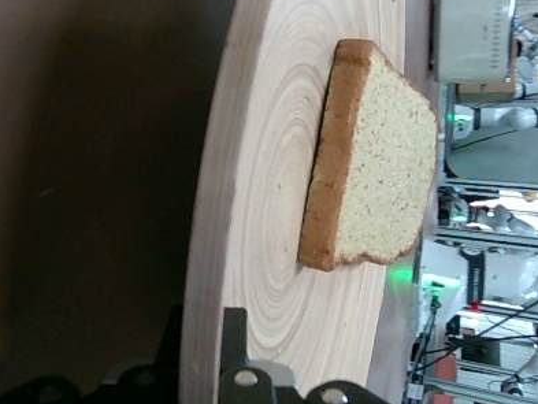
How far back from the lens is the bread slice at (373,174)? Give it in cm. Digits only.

27.2

